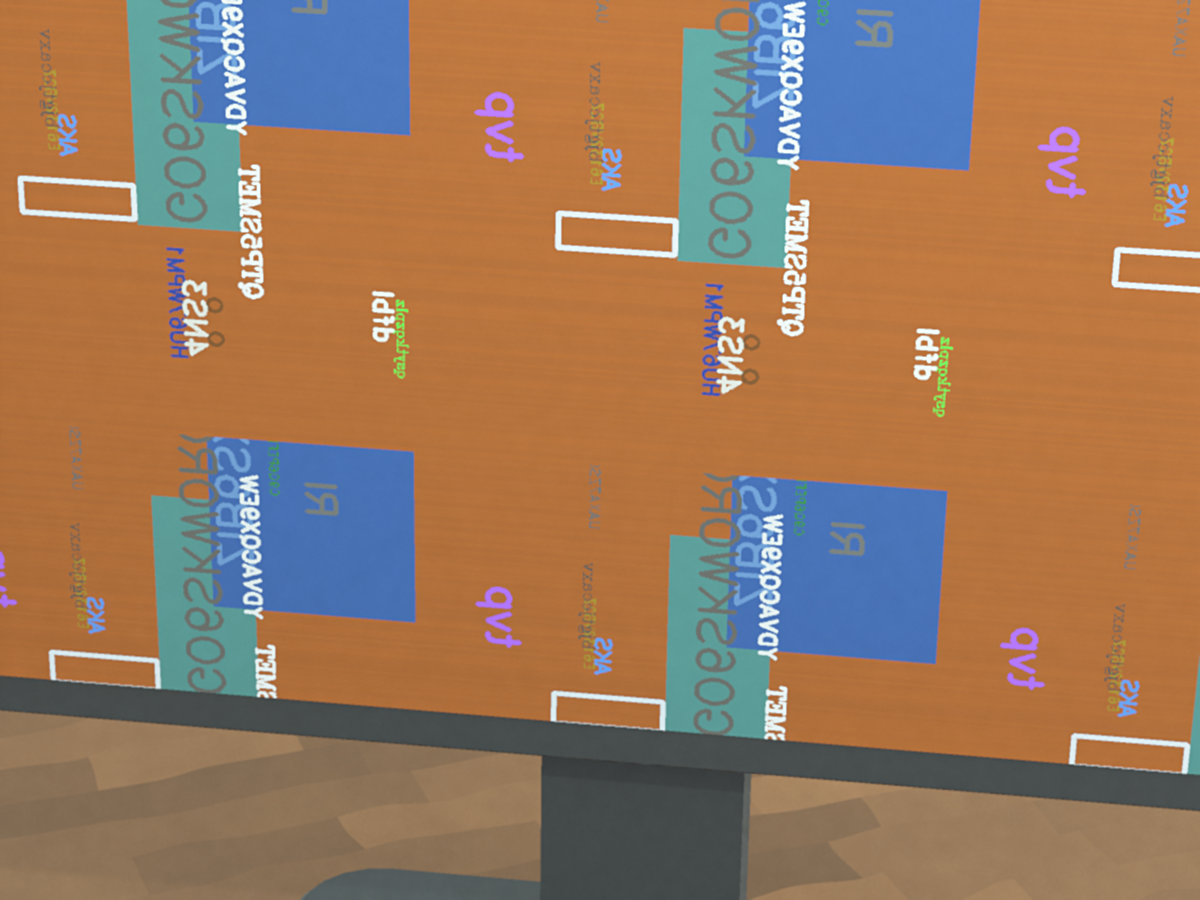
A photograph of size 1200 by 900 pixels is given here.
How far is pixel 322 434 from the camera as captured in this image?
862 millimetres

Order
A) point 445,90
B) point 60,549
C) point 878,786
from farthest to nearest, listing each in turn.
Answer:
point 878,786
point 60,549
point 445,90

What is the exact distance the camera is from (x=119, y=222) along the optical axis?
0.843 meters

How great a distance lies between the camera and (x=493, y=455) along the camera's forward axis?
2.814 ft

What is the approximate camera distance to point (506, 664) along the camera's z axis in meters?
0.884

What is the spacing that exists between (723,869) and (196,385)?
0.645ft

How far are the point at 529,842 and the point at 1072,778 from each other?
0.766 ft

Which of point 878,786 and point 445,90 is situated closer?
point 445,90

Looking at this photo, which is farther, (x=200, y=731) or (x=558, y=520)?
(x=200, y=731)

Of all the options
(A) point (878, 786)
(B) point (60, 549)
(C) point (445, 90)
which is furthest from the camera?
(A) point (878, 786)

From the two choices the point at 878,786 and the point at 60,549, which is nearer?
the point at 60,549

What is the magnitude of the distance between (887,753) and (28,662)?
0.231m

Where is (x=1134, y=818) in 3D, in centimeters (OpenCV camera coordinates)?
(17.0, 11.7, 107.3)

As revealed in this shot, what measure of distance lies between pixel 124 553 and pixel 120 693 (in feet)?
0.142

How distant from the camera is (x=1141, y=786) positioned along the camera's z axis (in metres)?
0.875

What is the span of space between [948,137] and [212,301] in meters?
0.190

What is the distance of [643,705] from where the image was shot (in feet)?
2.901

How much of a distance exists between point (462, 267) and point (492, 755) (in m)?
0.303

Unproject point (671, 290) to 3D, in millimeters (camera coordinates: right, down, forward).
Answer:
(18, -39, 831)

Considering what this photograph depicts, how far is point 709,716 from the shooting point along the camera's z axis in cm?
88.3

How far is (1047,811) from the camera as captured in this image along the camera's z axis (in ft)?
3.531

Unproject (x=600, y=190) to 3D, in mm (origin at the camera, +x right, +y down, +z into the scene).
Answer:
(0, -63, 822)

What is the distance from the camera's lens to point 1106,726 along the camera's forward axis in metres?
0.868
